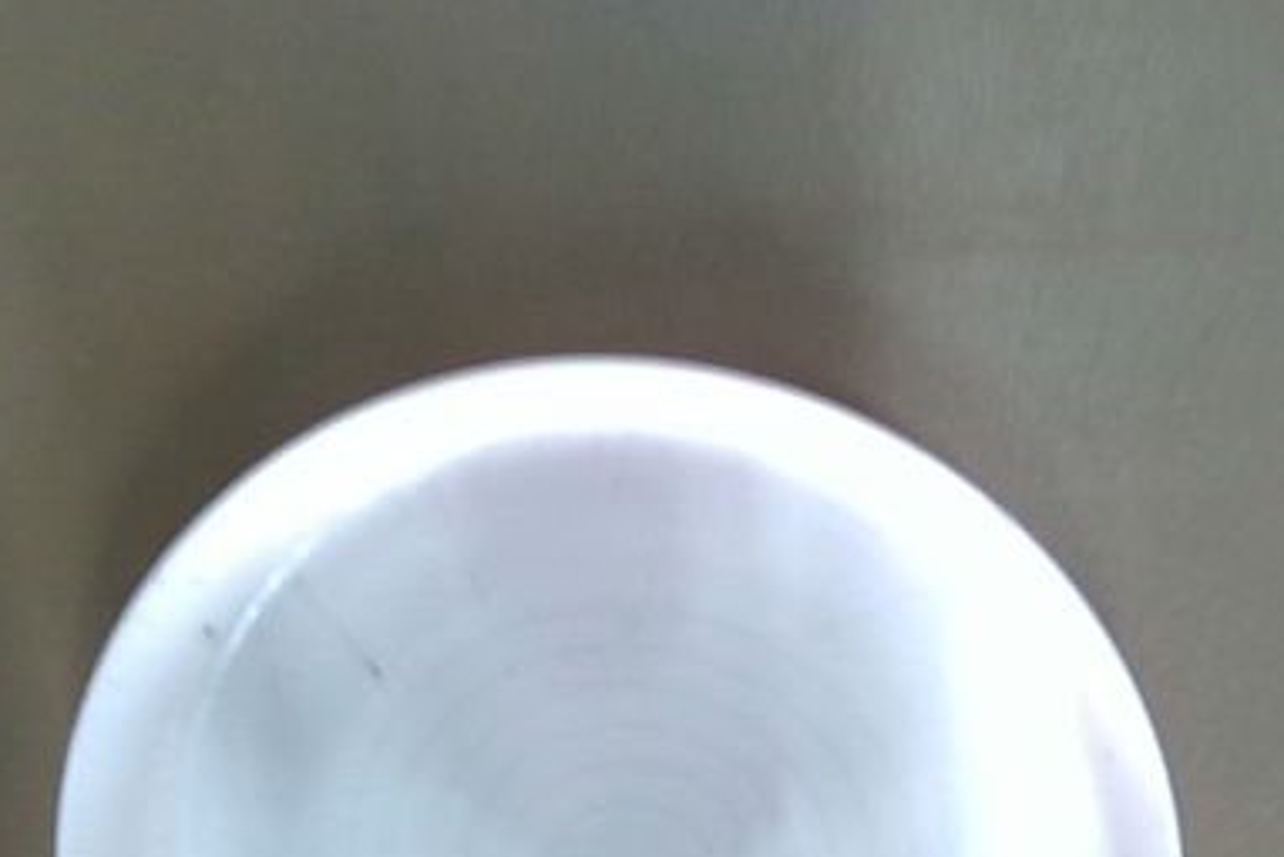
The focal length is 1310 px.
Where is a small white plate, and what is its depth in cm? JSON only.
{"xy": [546, 626], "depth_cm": 21.5}
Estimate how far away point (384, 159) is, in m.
0.20
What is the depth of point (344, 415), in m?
0.20
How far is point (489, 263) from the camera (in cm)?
20.6
